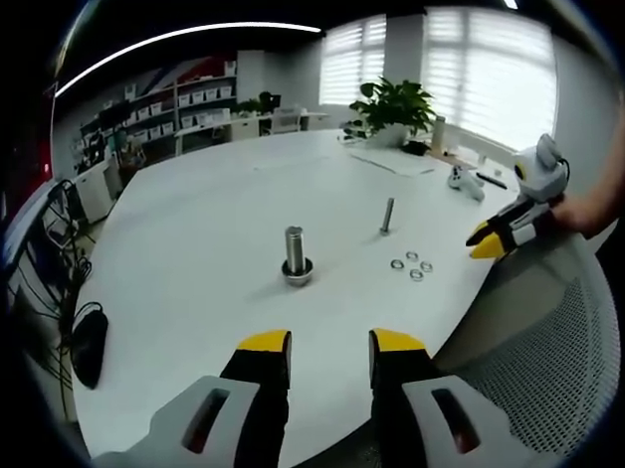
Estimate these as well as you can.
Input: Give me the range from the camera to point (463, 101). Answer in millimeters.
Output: About 1577 millimeters.
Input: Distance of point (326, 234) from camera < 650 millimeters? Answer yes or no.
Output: Yes.
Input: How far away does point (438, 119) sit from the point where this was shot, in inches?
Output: Maybe 36.1 inches.
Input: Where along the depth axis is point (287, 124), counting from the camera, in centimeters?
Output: Looks like 288.3 centimeters.
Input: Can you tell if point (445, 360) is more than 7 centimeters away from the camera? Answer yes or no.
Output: Yes.
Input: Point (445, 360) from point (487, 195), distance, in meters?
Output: Around 0.628 meters.
